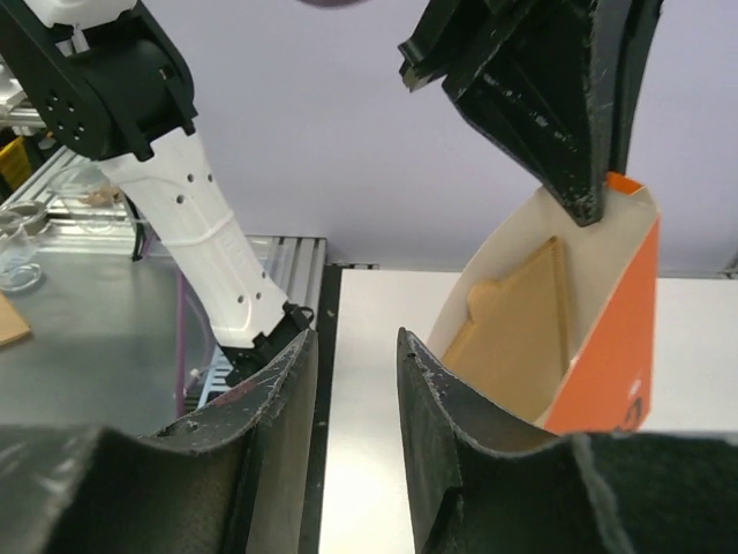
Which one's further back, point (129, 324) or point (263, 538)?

point (129, 324)

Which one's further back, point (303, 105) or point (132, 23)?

point (303, 105)

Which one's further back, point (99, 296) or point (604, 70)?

point (99, 296)

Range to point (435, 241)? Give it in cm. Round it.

78 cm

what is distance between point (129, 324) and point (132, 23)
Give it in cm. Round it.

43 cm

